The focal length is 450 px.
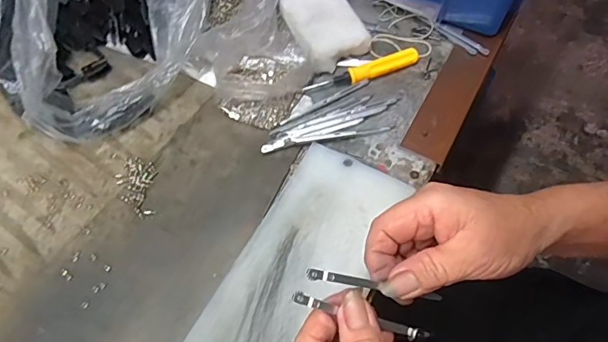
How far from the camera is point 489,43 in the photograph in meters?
0.415

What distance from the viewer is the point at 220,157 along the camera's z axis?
38.5 centimetres

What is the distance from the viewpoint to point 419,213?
251mm

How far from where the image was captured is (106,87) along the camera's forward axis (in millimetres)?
430

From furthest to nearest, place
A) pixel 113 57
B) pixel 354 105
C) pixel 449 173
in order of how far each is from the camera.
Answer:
1. pixel 449 173
2. pixel 113 57
3. pixel 354 105

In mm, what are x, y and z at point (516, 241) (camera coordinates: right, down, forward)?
(119, 39, 245)

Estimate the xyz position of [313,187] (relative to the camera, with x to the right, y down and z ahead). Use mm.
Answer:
(8, 13, 353)

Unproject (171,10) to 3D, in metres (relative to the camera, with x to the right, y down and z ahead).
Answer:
(-0.120, -0.146, 0.420)

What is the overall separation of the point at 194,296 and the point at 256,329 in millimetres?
51

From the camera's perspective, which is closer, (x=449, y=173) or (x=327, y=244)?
(x=327, y=244)

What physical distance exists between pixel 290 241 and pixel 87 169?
180 millimetres

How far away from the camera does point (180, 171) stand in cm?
37.9

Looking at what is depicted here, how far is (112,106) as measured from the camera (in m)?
0.386

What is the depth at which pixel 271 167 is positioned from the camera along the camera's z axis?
0.375 meters

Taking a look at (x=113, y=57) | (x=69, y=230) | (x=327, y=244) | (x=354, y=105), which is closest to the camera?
(x=327, y=244)

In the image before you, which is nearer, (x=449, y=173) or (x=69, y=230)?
(x=69, y=230)

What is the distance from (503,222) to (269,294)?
6.38 inches

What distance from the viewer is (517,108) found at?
1112 millimetres

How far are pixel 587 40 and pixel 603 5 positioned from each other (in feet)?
0.485

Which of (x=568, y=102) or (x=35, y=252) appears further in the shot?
(x=568, y=102)

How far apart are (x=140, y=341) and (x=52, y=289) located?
0.077 metres

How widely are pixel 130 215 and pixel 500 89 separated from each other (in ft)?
3.398

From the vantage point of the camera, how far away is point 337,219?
33.9 cm
